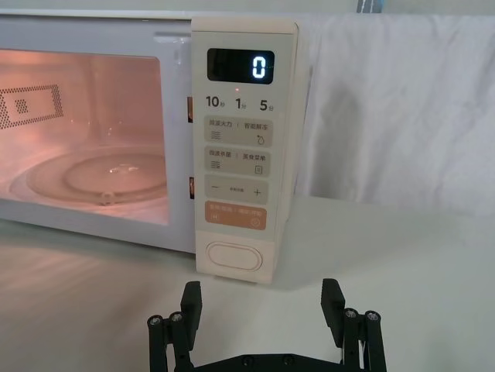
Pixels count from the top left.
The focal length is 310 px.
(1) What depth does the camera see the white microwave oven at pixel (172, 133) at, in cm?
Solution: 26.7
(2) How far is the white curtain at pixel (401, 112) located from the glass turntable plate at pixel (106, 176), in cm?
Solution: 50.8
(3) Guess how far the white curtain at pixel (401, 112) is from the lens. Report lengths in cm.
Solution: 54.5
